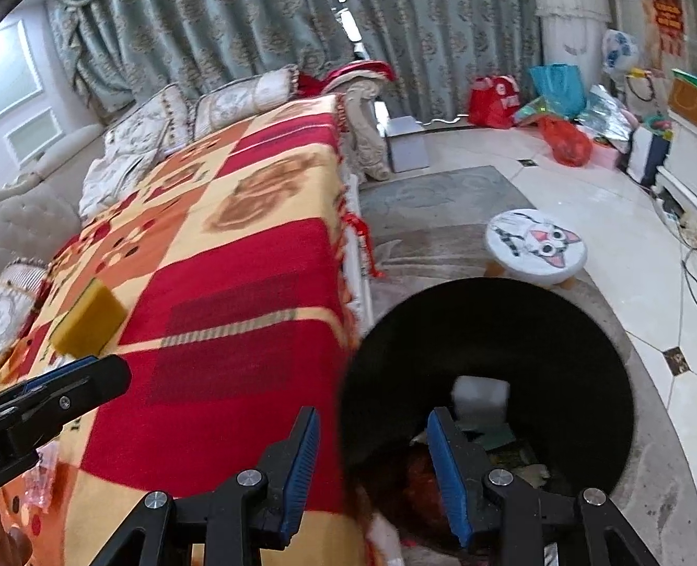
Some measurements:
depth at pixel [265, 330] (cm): 23.9
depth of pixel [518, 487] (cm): 6.1
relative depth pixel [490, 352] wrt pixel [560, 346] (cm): 6.4
